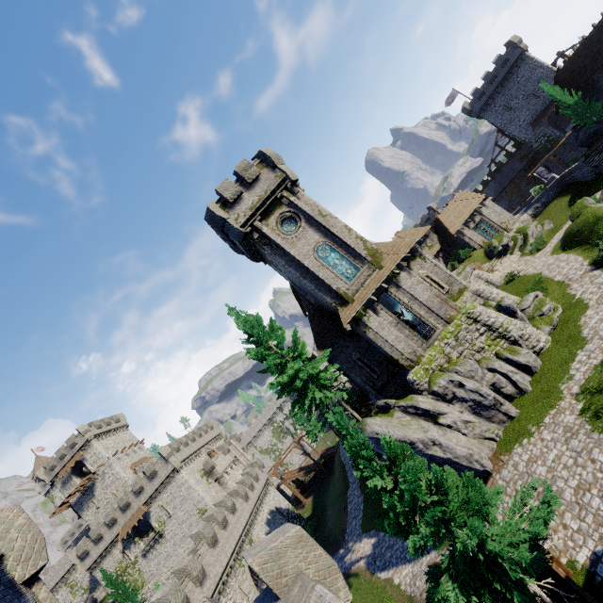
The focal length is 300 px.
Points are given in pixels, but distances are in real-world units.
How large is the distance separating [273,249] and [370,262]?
302 inches

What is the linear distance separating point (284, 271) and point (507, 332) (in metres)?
16.9

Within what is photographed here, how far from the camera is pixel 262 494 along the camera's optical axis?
138ft

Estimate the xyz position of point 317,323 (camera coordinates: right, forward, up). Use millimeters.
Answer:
(1443, 26391, -1938)

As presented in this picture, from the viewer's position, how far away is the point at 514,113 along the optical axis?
53.4 m

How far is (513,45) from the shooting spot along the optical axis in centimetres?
4962

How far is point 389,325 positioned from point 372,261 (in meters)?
4.98

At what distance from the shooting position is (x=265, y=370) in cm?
2145

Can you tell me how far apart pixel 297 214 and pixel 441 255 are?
28.3 m

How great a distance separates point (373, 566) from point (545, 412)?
62.1ft

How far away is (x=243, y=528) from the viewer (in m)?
33.1

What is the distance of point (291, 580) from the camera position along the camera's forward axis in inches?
259

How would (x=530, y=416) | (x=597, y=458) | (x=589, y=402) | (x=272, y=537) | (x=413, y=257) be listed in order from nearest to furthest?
(x=272, y=537), (x=597, y=458), (x=589, y=402), (x=530, y=416), (x=413, y=257)

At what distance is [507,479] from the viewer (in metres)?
15.5

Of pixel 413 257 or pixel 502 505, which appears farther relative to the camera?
pixel 413 257

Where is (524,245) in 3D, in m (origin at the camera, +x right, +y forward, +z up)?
(24.83, 33.59, 6.25)

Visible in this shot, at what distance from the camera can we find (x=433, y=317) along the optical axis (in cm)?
2202

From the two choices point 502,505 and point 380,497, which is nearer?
point 502,505

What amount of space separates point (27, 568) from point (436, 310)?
74.7 ft

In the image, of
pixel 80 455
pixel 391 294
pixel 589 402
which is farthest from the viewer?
pixel 80 455

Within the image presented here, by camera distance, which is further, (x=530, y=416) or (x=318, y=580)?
(x=530, y=416)

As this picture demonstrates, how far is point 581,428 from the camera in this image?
44.3ft

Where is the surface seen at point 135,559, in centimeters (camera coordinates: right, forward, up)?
(-2506, 4544, -3883)
